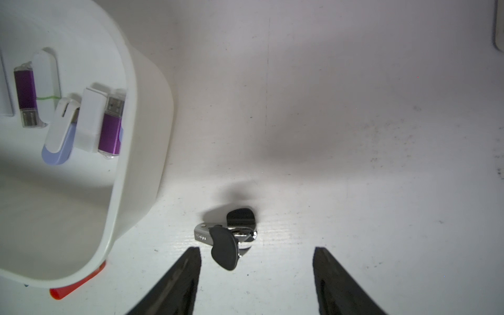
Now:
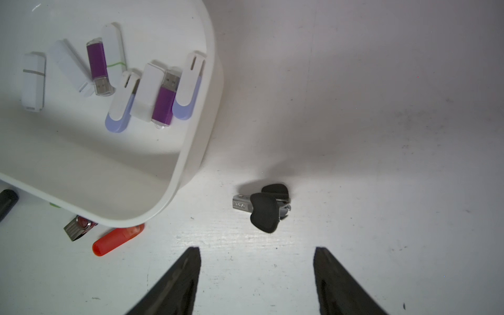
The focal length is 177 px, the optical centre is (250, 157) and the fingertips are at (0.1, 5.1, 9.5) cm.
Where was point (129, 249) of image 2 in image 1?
[92, 287]
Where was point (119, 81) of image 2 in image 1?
[54, 111]
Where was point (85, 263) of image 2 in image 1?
[47, 306]
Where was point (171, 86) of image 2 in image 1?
[115, 112]
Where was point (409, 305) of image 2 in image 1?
out of view
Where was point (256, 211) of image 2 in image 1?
[215, 247]
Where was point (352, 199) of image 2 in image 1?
[322, 219]
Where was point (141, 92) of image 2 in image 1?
[82, 120]
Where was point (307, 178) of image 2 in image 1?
[274, 200]
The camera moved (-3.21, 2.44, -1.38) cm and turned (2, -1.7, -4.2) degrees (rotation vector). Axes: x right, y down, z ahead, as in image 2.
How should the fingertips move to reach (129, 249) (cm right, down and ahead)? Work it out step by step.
Same point in image 1: (92, 287)
Lens distortion: small
Corrected for the turn = (92, 287) rotated by (-2, 1.7, 4.2) degrees = (88, 281)
Shift in x = 88 - 129 = -41 px
Pixels from centre = 88 - 250 = -162 px
Depth = (focal length · move right - pixels from centre · move ahead) / shift = (177 · (-3.21) - (-162) · (-1.38)) / (-41) = (-568.17 - 223.56) / (-41) = -791.73 / (-41) = 19.3 cm
Right of the camera ≈ -13.3 cm
Down from the camera ≈ 9.4 cm
Offset = (right, down, depth) - fingertips = (-13.3, 9.4, 19.3) - (0.1, 5.1, 9.5) = (-13.4, 4.3, 9.8) cm
Between the fingers? no
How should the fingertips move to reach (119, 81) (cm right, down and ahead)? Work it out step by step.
Same point in image 1: (54, 111)
Lens distortion: small
Corrected for the turn = (54, 111) rotated by (-2, 1.7, 4.2) degrees = (71, 105)
Shift in x = 71 - 119 = -48 px
Pixels from centre = 71 - 250 = -179 px
Depth = (focal length · move right - pixels from centre · move ahead) / shift = (177 · (-3.21) - (-179) · (-1.38)) / (-48) = (-568.17 - 247.02) / (-48) = -815.19 / (-48) = 17.0 cm
Right of the camera ≈ -12.7 cm
Down from the camera ≈ -6.8 cm
Offset = (right, down, depth) - fingertips = (-12.7, -6.8, 17.0) - (0.1, 5.1, 9.5) = (-12.8, -11.9, 7.5) cm
Between the fingers? no
